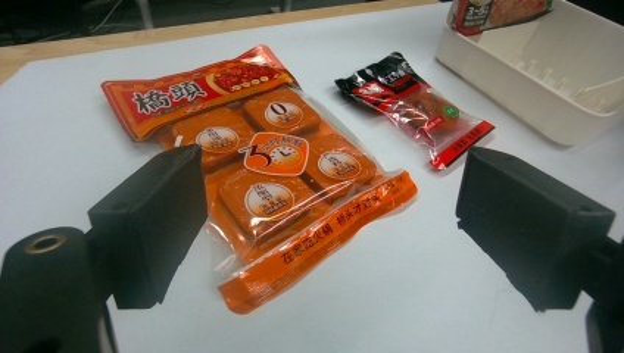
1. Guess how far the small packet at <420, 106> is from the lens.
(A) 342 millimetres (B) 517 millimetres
A
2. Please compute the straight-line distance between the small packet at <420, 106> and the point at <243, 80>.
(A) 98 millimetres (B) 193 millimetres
B
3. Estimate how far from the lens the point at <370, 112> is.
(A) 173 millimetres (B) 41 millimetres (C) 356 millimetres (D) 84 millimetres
C
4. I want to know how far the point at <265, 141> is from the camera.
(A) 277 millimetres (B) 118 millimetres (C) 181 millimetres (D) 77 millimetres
A
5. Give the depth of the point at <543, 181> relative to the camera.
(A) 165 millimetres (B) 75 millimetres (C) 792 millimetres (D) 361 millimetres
B
